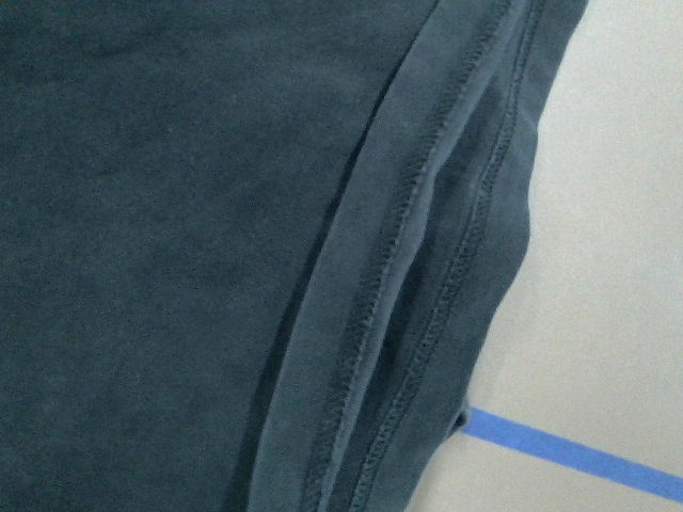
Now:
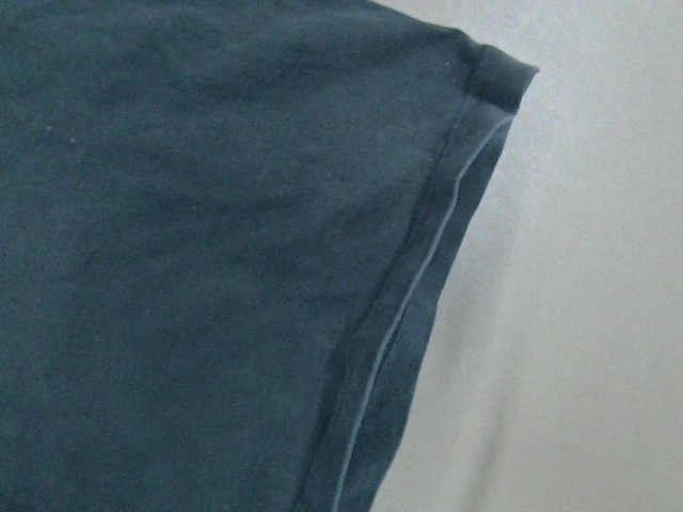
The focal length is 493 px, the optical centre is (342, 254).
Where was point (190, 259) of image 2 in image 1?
[273, 43]
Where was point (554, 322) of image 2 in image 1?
[646, 155]
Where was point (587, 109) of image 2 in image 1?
out of view
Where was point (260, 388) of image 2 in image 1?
[358, 205]
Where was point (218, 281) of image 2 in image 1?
[306, 74]
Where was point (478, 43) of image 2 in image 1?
out of view
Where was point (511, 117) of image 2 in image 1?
out of view
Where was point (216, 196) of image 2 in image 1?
out of view
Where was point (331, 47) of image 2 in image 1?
out of view
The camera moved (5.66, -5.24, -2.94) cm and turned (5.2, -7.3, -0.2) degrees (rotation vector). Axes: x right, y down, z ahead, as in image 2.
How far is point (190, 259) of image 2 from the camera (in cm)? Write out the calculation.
Same point in image 1: (273, 43)
Lens distortion: small
Corrected for the turn = (273, 43) rotated by (-5.2, 7.3, 0.2) degrees = (338, 96)
Shift in y = 96 - 259 = -163 px
Pixels from centre = 96 - 254 = -158 px
Depth = (focal length × move down - pixels from centre × move ahead) / shift = (493 × (-5.24) - (-158) × (-2.94)) / (-163) = (-2583.32 - 464.52) / (-163) = -3047.84 / (-163) = 18.7 cm
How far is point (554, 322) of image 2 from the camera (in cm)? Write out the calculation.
Same point in image 1: (646, 155)
Lens distortion: small
Corrected for the turn = (646, 155) rotated by (-5.2, 7.3, 0.2) degrees = (735, 195)
Shift in x = 735 - 554 = 181 px
Pixels from centre = 735 - 342 = 393 px
Depth = (focal length × move right - pixels from centre × move ahead) / shift = (493 × 5.66 - 393 × (-2.94)) / 181 = (2790.38 - (-1155.42)) / 181 = 3945.8 / 181 = 21.8 cm
